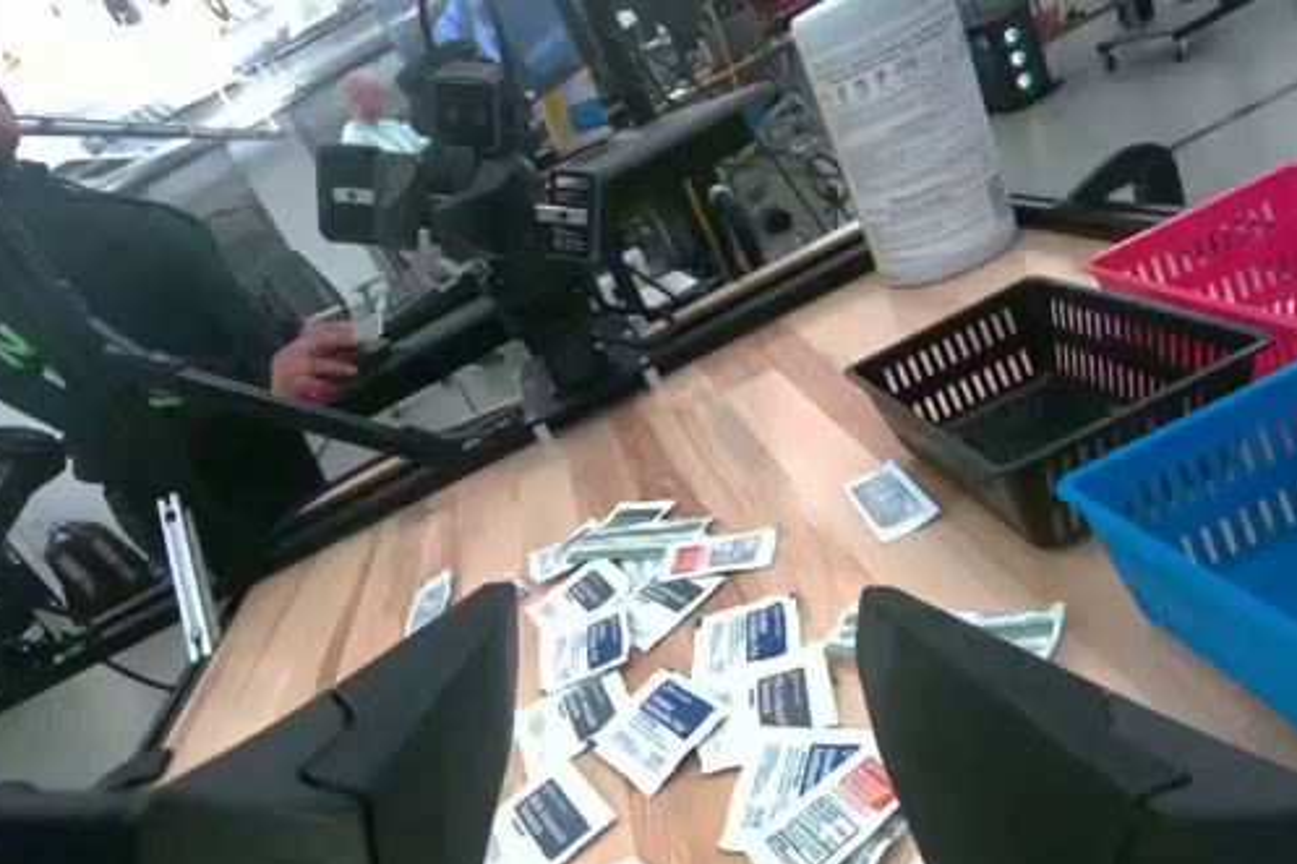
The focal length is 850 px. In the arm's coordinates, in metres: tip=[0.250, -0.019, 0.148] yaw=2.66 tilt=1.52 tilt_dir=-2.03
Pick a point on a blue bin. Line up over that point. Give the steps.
Blue bin: at (1261, 510)
Spot straight below the gripper: below the image
Offset right in the image ≈ 0.165 m
Offset up in the image ≈ 0.166 m
Image right, in the arm's axes = (cos(yaw), sin(yaw)) = (cos(2.66), sin(2.66)) = (-0.886, 0.463)
Image up, in the arm's axes = (-sin(yaw), cos(yaw)) = (-0.463, -0.886)
Move = offset right × image right + offset up × image up = 0.165 × (-0.886, 0.463) + 0.166 × (-0.463, -0.886) = (-0.223, -0.071) m
Target = tip + move = (0.250, -0.019) + (-0.223, -0.071) = (0.027, -0.090) m
Length of the move = √((-0.223)² + (-0.071)²) = 0.234 m
Lined up before the move (within 0.02 m)? 0.234 ≥ 0.02, so no
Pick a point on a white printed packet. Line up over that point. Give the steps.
White printed packet: at (656, 729)
Spot straight below the gripper: below the image
Offset right in the image ≈ -0.065 m
Offset up in the image ≈ 0.181 m
Image right, in the arm's axes = (cos(yaw), sin(yaw)) = (cos(2.66), sin(2.66)) = (-0.886, 0.463)
Image up, in the arm's axes = (-sin(yaw), cos(yaw)) = (-0.463, -0.886)
Move = offset right × image right + offset up × image up = -0.065 × (-0.886, 0.463) + 0.181 × (-0.463, -0.886) = (-0.026, -0.190) m
Target = tip + move = (0.250, -0.019) + (-0.026, -0.190) = (0.224, -0.209) m
Length of the move = √((-0.026)² + (-0.190)²) = 0.192 m
Lined up before the move (within 0.02 m)? 0.192 ≥ 0.02, so no
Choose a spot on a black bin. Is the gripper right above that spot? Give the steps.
Black bin: at (1063, 366)
Spot straight below the gripper: below the image
Offset right in the image ≈ 0.171 m
Offset up in the image ≈ 0.318 m
Image right, in the arm's axes = (cos(yaw), sin(yaw)) = (cos(2.66), sin(2.66)) = (-0.886, 0.463)
Image up, in the arm's axes = (-sin(yaw), cos(yaw)) = (-0.463, -0.886)
Move = offset right × image right + offset up × image up = 0.171 × (-0.886, 0.463) + 0.318 × (-0.463, -0.886) = (-0.299, -0.203) m
Target = tip + move = (0.250, -0.019) + (-0.299, -0.203) = (-0.049, -0.222) m
Length of the move = √((-0.299)² + (-0.203)²) = 0.361 m
Lined up (within 0.02 m)? 0.361 ≥ 0.02, so no
